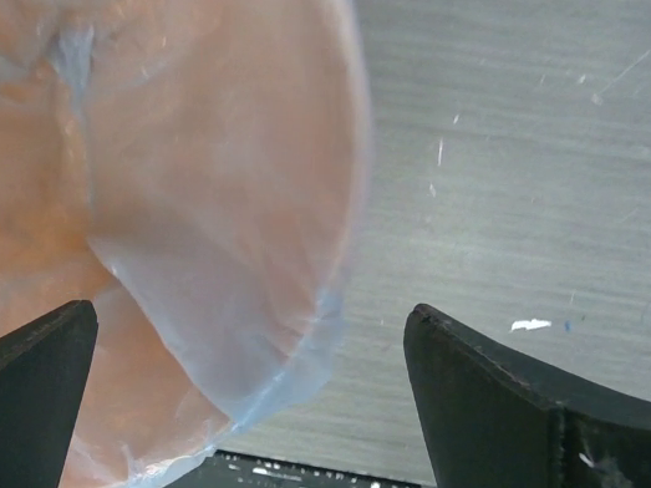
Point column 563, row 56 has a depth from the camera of 39.0 centimeters.
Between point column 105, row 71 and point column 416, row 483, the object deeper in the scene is point column 416, row 483.
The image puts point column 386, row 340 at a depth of 42.8 centimeters.
